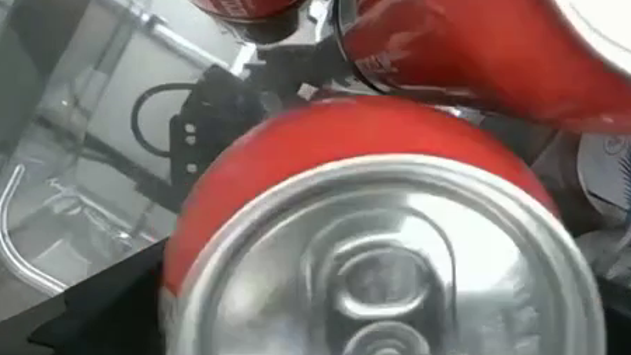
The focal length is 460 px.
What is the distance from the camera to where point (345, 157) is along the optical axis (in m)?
0.063

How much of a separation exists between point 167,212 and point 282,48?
8.0cm

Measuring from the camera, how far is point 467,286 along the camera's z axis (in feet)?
0.216

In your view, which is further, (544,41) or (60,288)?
(60,288)

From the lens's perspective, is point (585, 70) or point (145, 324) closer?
point (585, 70)

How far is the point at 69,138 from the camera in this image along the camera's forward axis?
6.88 inches

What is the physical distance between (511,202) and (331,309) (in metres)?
0.029

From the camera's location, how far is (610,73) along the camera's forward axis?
56 mm

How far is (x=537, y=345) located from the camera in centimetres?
6.6

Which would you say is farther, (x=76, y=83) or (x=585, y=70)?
(x=76, y=83)

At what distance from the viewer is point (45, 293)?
188 mm

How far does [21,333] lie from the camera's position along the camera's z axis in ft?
0.191

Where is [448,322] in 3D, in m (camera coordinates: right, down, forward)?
(0.019, 0.021, 0.066)

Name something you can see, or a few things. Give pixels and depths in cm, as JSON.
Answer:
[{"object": "red soda can", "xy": [380, 282], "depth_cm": 6.4}]

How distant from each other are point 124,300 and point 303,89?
12.1 cm

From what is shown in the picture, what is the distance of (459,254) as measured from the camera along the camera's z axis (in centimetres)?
6.5

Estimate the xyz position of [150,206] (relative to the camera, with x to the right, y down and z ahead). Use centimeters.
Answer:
(-6.7, 1.2, 18.2)

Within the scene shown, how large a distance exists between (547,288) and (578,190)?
5.30 inches
